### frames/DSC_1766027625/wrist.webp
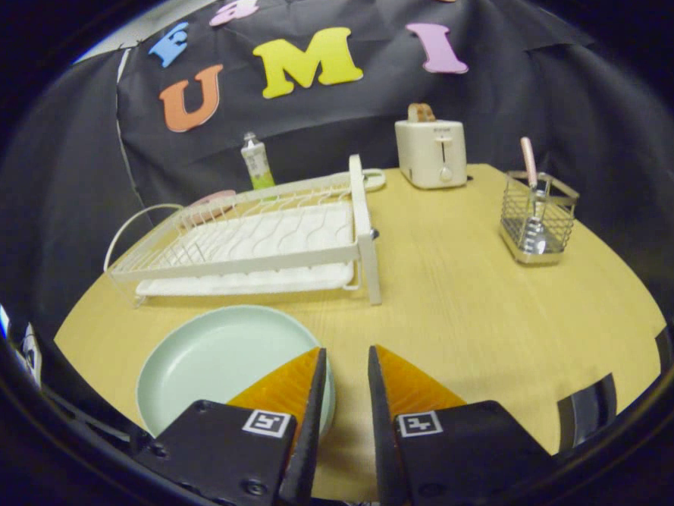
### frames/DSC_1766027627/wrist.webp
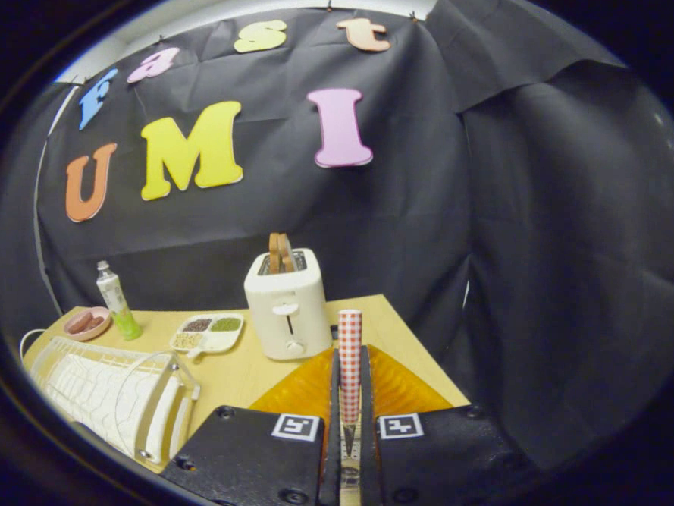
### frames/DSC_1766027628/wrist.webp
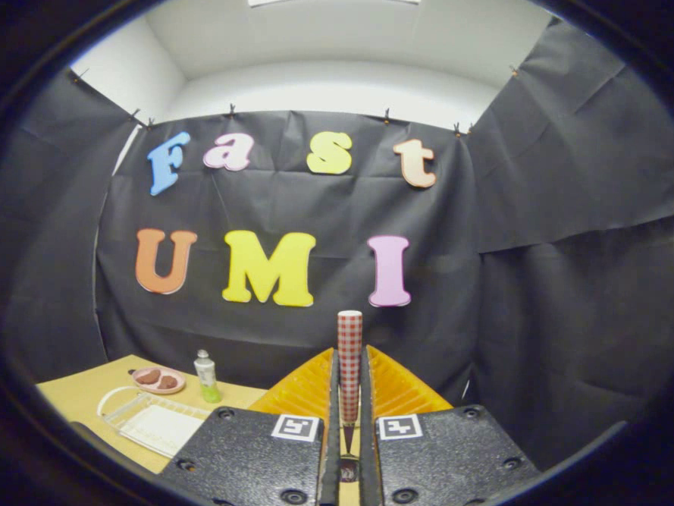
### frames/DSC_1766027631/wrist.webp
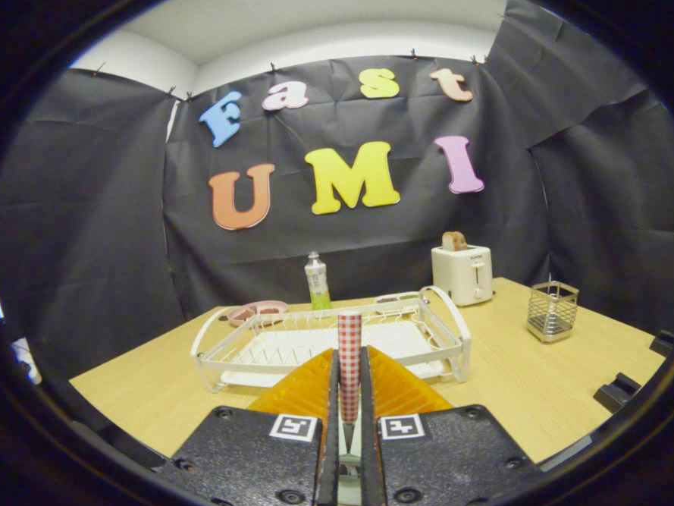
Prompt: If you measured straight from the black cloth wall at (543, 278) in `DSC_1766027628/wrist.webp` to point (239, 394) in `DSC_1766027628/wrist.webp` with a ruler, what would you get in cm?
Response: Around 108.3 centimeters, point to point.

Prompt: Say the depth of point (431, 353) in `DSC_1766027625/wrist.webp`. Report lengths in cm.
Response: Estimated at 18.0 centimeters.

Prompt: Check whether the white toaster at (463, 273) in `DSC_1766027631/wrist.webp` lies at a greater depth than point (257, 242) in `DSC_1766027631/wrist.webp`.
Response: no

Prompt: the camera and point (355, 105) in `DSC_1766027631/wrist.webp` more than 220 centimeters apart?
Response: no

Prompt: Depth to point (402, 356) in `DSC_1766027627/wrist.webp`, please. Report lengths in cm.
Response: It's roughly 36.4 centimeters from the lens.

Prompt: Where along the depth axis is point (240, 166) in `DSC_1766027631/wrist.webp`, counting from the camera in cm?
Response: Maybe 98.2 centimeters.

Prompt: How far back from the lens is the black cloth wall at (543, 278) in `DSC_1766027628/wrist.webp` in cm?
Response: The camera is 51.9 centimeters from the black cloth wall at (543, 278) in `DSC_1766027628/wrist.webp`.

